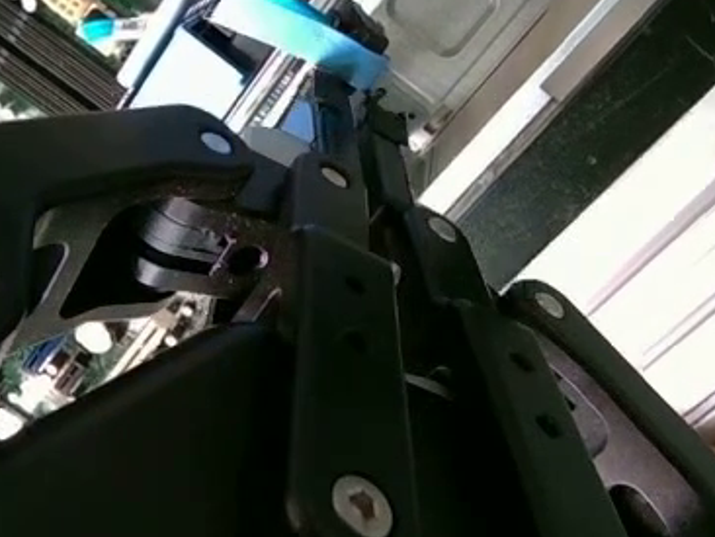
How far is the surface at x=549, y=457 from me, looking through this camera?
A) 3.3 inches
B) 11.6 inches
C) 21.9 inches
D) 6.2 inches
A
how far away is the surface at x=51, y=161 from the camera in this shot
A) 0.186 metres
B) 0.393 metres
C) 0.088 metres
C
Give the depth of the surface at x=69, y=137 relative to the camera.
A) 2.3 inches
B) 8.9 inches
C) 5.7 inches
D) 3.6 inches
D
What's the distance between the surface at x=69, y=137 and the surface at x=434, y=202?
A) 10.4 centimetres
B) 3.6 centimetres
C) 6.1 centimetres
A
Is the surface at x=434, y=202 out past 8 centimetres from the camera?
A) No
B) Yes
B
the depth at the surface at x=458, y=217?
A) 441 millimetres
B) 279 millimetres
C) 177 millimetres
C
